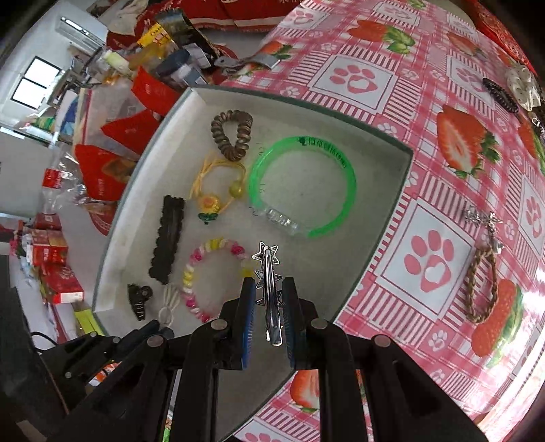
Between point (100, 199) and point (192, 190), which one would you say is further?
point (100, 199)

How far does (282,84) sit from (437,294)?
0.231m

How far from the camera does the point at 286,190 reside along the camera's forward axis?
14.9 centimetres

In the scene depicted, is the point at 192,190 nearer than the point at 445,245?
No

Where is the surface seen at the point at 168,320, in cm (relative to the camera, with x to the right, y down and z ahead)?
(-9.3, 8.3, 16.8)

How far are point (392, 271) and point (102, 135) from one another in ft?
2.218

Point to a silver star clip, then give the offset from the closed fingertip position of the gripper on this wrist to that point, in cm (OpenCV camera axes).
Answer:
(267,272), offset (-0.1, -1.3, -0.8)

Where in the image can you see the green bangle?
(303, 187)

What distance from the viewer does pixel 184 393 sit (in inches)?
1.62

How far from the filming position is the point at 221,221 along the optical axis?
6.39 inches

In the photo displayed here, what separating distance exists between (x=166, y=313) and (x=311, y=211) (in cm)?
15.7

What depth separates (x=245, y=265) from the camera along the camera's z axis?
0.149m

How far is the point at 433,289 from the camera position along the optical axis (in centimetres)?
11.4

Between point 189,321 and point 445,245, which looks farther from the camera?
point 189,321

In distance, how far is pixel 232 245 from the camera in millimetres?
155

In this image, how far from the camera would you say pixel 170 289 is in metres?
0.171

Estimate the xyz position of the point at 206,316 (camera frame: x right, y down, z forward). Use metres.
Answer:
(-0.049, 0.069, 0.156)

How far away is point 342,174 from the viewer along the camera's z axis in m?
0.136

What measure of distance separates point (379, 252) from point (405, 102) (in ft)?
0.457
